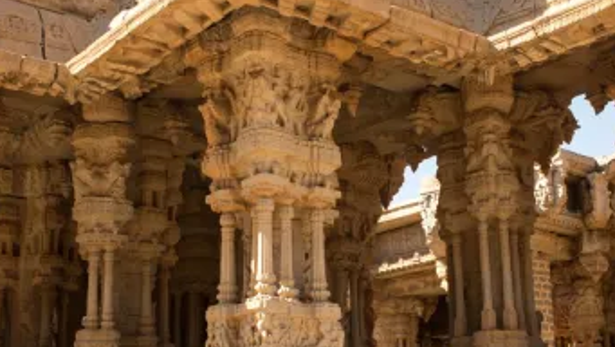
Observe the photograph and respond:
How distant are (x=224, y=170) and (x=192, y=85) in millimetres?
2565

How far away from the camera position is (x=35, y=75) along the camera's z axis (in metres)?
10.7

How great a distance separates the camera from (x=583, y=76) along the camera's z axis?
38.7 feet

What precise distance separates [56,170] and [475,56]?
604 centimetres

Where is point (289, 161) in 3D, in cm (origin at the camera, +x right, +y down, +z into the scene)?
(-17, -11, 940)

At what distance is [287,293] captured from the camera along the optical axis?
9.11m

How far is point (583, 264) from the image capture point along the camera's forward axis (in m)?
21.3

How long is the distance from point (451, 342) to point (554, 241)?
982cm

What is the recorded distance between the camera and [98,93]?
11.4m

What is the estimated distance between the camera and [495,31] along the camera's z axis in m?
11.1

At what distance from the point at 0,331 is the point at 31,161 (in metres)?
2.37

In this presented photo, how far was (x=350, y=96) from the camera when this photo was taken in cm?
1083

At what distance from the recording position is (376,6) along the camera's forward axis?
30.4 feet

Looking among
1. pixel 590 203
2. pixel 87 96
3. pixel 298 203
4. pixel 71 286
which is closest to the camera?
pixel 298 203

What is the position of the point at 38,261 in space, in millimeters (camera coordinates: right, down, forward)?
(-3519, 1141, 13468)

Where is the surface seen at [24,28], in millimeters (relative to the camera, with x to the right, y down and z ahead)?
(-3167, -1625, 11385)

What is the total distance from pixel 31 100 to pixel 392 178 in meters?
5.86

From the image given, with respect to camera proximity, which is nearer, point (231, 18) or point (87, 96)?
point (231, 18)

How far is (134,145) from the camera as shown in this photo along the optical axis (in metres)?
12.1

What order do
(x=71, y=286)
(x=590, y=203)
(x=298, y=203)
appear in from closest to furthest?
(x=298, y=203)
(x=71, y=286)
(x=590, y=203)

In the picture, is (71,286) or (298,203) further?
(71,286)

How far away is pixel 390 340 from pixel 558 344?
3825 mm

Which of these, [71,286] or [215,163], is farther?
[71,286]
